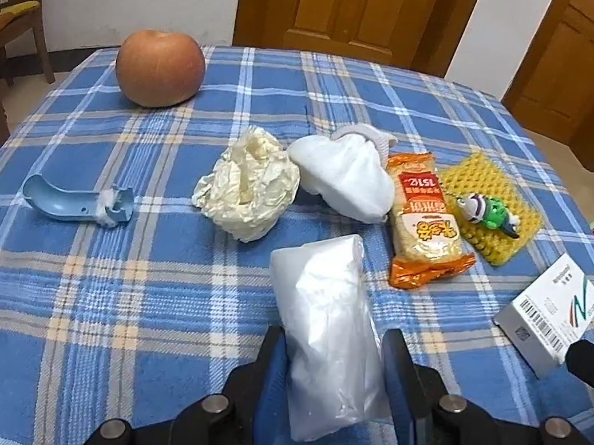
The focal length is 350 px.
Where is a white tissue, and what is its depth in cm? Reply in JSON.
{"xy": [252, 182], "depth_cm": 16.0}
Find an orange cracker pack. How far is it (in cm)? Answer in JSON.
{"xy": [424, 229], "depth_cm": 19.2}
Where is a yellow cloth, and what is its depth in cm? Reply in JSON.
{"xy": [475, 174], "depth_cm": 25.3}
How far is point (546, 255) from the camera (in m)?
0.243
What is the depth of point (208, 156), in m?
0.220
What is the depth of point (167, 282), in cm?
15.7
